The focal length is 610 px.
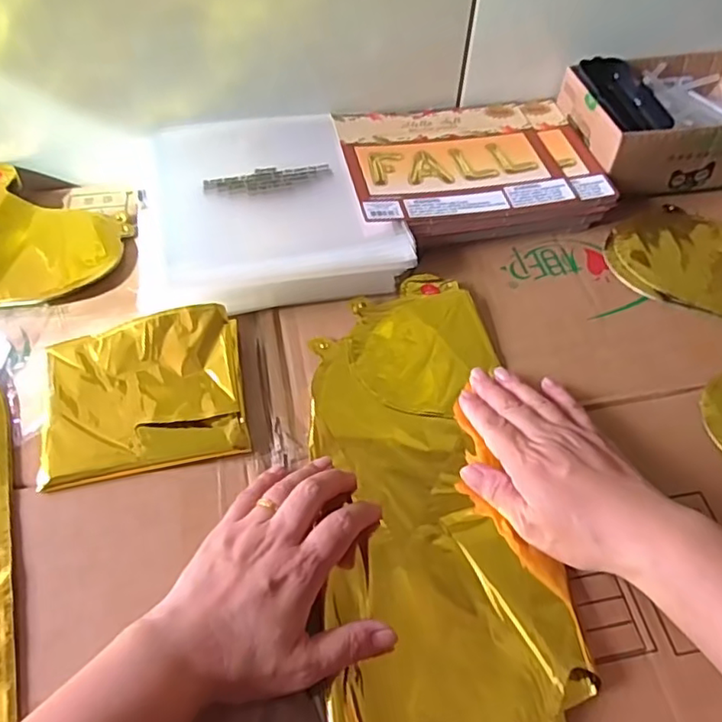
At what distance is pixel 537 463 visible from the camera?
37.5cm

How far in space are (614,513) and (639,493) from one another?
23mm

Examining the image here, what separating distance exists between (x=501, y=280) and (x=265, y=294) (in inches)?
8.05

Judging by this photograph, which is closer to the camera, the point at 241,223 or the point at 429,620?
the point at 429,620

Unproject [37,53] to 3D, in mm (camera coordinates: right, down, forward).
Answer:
(-274, -260, 512)

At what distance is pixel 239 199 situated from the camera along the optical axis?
1.800 ft

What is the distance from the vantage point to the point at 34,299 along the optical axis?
507mm

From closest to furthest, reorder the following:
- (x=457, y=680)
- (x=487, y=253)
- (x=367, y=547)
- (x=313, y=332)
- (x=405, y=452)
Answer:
(x=457, y=680) → (x=367, y=547) → (x=405, y=452) → (x=313, y=332) → (x=487, y=253)

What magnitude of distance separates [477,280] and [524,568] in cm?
25.0

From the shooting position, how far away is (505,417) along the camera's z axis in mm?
416

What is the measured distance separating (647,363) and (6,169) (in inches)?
23.67

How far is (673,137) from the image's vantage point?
0.547m

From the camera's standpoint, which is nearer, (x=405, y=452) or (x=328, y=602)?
(x=328, y=602)

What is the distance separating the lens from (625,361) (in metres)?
0.484

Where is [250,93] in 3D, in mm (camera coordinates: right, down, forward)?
(-105, -254, 579)

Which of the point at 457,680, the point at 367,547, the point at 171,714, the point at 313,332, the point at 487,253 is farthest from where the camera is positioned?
the point at 487,253

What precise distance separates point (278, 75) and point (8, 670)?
20.41 inches

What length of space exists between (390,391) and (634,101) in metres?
0.390

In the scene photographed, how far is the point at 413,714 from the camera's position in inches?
12.96

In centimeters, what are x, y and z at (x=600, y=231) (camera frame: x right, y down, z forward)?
(22.3, -12.0, 57.5)

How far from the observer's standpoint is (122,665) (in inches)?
11.21

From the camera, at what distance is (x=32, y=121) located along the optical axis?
1.827 ft

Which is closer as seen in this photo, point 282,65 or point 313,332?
point 313,332
